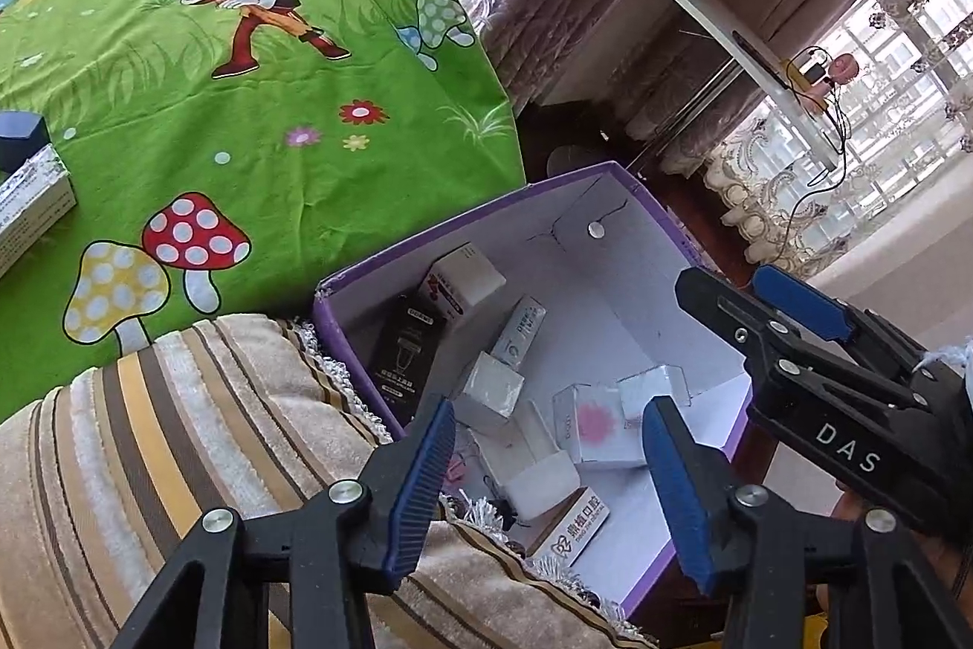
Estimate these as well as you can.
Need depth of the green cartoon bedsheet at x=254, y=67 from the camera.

The green cartoon bedsheet at x=254, y=67 sits about 25.9 cm away.

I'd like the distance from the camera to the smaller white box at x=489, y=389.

It's roughly 32.0 cm from the lens.

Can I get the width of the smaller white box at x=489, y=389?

Maybe 4.2 cm.

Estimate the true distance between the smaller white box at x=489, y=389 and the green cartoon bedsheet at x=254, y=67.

That's roughly 29.7 cm.

